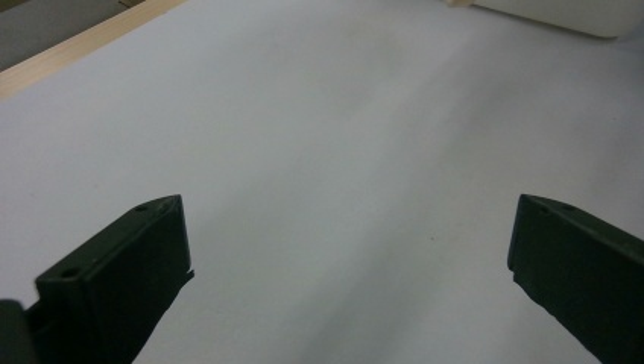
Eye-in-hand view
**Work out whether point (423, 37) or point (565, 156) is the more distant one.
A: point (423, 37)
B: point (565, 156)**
A: point (423, 37)

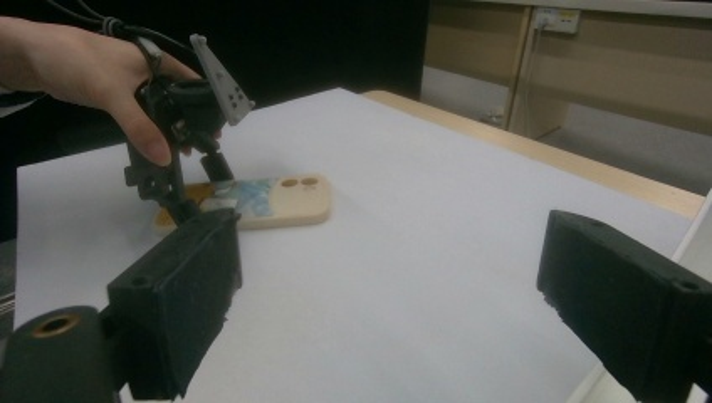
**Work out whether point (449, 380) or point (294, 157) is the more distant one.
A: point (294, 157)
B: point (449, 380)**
A: point (294, 157)

